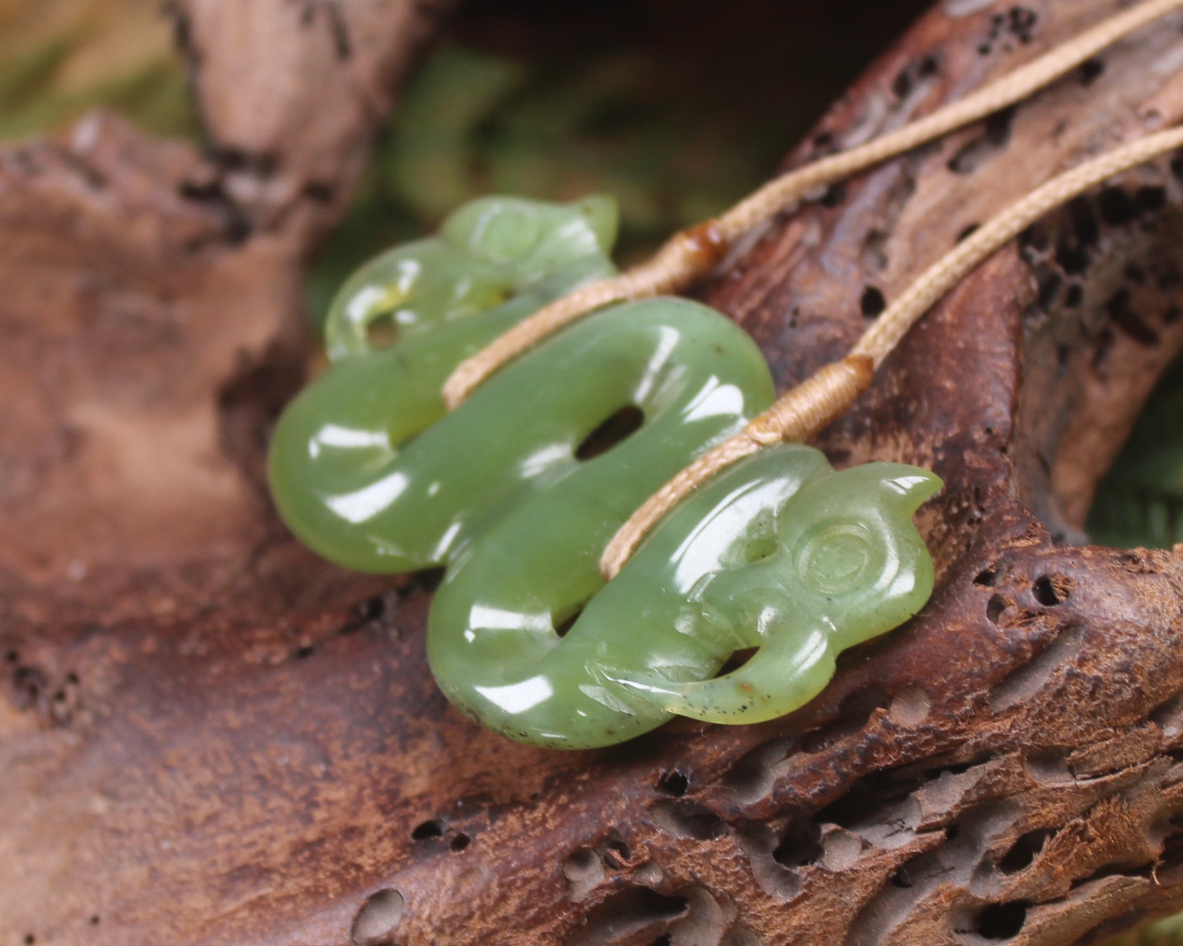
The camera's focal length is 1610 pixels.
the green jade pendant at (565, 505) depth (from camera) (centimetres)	11
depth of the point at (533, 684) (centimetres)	11
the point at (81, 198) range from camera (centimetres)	16
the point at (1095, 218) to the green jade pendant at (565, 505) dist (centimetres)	5
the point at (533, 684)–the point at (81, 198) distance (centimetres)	8
